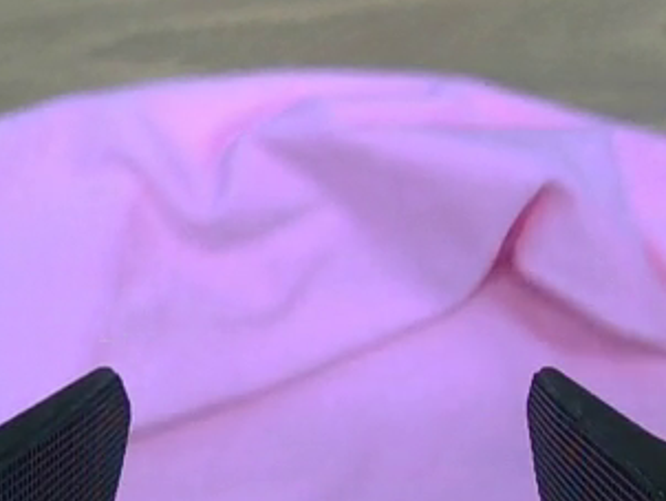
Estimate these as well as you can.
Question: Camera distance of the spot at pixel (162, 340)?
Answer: Approximately 25.9 cm

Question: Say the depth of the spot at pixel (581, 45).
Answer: Approximately 28.2 cm

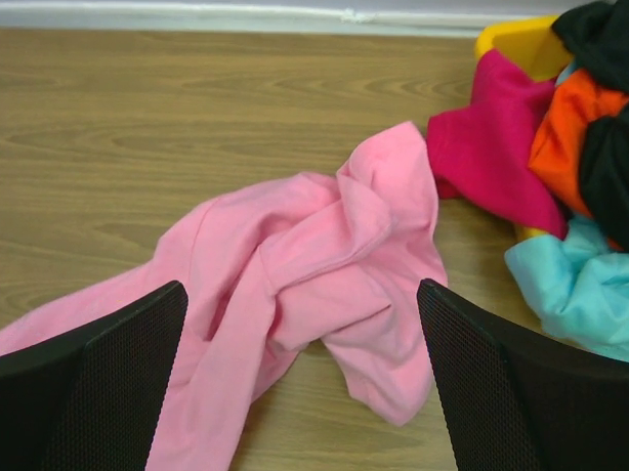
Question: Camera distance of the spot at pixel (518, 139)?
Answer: Approximately 29.2 cm

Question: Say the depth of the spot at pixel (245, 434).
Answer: Approximately 31.6 cm

